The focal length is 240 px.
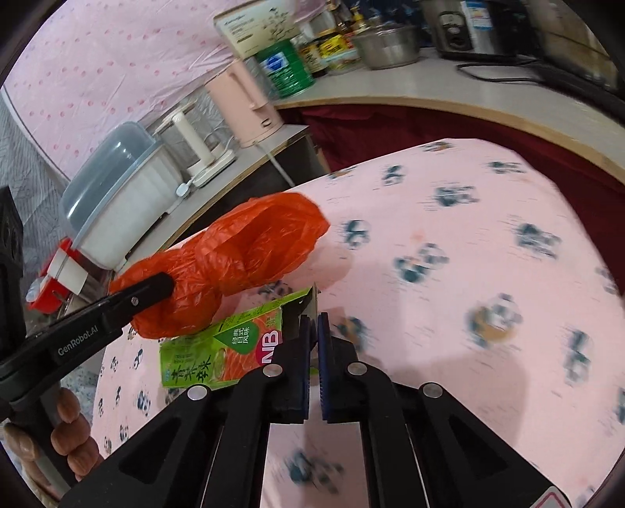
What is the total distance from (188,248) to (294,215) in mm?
83

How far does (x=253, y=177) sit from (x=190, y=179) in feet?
0.761

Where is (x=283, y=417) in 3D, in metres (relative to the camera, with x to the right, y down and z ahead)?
(-0.010, 0.049, 0.065)

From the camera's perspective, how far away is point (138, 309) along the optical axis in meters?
0.120

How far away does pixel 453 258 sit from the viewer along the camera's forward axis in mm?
149

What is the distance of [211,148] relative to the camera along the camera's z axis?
22.09 inches

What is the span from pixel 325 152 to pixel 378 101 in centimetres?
39.8

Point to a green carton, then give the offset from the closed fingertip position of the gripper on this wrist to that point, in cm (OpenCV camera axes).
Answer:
[223,351], offset (-6.1, 2.1, 1.4)

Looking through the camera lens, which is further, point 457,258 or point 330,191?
point 330,191

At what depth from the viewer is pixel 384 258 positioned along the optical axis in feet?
0.581

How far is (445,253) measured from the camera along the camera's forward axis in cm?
15.5

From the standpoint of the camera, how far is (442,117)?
0.892 ft

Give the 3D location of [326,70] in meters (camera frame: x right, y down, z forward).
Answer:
(0.040, -0.625, 0.601)

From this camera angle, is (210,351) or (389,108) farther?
(389,108)

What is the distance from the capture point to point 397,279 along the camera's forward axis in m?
0.162

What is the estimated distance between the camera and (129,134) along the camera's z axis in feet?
1.488

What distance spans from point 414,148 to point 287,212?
190 mm

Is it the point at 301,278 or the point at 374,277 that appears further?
the point at 301,278
